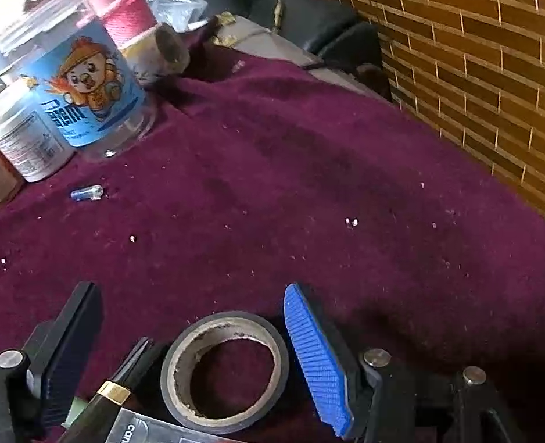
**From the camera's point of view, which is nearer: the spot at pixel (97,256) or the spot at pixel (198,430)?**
The spot at pixel (198,430)

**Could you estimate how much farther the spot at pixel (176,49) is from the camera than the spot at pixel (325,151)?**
17.2 cm

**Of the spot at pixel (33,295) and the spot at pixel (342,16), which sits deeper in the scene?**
The spot at pixel (342,16)

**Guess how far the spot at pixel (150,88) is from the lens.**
35.0 cm

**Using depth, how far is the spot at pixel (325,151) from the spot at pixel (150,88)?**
23.4 cm

